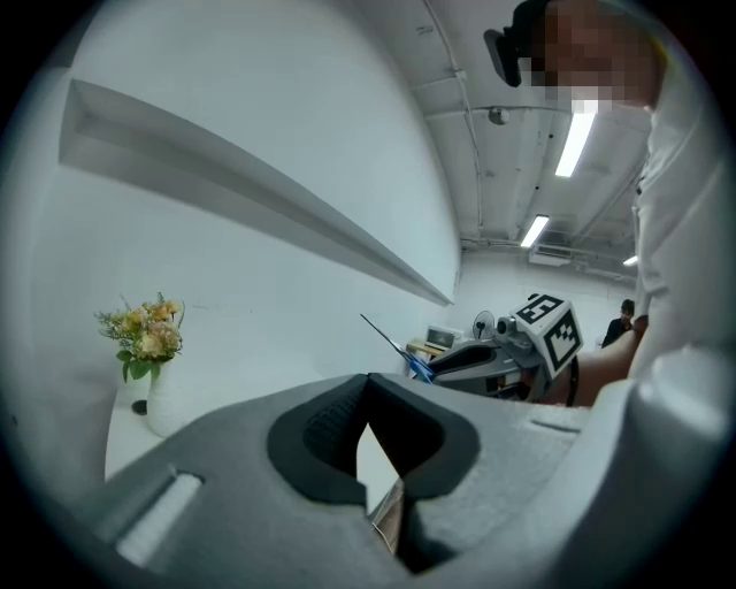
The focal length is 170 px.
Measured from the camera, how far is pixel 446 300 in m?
3.348

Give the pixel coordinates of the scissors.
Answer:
(397, 343)

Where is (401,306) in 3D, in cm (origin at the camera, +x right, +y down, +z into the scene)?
(33.9, 14.6, 168.6)

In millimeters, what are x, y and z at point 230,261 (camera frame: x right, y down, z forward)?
(-448, -98, 479)

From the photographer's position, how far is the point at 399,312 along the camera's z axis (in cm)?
166.1

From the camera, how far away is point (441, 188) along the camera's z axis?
1.935 m

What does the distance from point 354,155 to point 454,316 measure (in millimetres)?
4432

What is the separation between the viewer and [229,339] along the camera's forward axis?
0.499 meters

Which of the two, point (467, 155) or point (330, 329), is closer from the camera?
point (330, 329)

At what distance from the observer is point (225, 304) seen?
0.483 m

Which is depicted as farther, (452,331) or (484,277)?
(484,277)

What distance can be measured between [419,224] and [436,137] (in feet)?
4.327

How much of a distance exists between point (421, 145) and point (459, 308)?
3909 mm

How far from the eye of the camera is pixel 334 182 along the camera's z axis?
0.587 m

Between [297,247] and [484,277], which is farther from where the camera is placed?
[484,277]

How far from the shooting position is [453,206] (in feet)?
9.037

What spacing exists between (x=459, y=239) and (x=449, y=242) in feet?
4.919

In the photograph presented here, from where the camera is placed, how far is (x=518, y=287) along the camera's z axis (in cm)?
356.5
